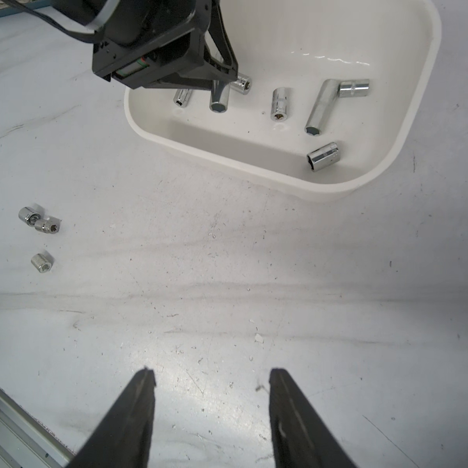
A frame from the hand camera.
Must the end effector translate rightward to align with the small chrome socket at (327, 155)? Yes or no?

yes

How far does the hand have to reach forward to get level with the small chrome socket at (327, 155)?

184mm

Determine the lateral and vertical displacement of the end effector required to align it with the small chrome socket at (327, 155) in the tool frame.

103mm to the right, 41mm up

